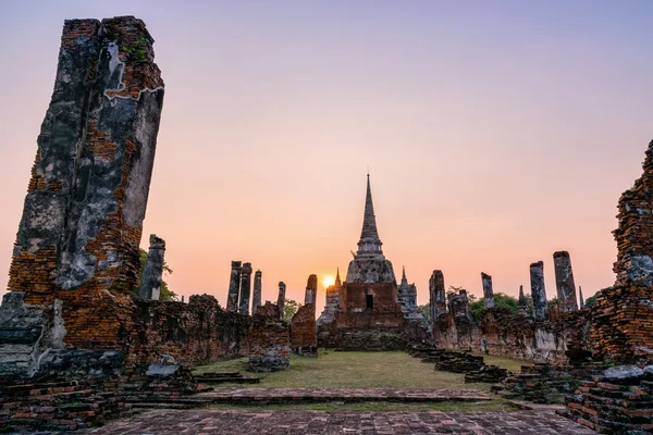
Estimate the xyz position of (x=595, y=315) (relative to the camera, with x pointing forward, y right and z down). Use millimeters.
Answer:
(8703, 5167, 1890)

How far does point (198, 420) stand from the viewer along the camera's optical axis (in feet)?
18.0

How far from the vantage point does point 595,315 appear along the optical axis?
28.6ft

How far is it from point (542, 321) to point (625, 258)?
749 centimetres

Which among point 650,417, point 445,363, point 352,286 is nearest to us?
point 650,417

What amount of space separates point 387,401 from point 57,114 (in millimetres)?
6958

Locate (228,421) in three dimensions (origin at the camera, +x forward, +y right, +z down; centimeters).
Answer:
(544, -118, 245)

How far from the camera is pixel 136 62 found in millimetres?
7766

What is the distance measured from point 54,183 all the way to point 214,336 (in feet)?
30.5

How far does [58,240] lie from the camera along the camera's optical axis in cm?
674

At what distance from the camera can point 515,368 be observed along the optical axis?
12797 millimetres

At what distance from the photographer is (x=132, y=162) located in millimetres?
7527

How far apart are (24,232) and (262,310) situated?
29.7 feet

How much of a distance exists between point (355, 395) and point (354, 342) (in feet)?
73.5

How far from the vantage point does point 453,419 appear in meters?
5.44

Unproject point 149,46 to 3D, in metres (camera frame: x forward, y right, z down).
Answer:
(7.96, -3.10, -3.01)

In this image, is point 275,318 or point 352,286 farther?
point 352,286

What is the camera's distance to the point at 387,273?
37812 mm

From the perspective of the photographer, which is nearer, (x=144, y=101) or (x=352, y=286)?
(x=144, y=101)

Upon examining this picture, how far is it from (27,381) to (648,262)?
982 centimetres

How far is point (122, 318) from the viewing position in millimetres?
6750

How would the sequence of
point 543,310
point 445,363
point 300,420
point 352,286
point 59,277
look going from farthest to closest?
point 352,286 → point 543,310 → point 445,363 → point 59,277 → point 300,420

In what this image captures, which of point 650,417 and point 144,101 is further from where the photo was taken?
point 144,101
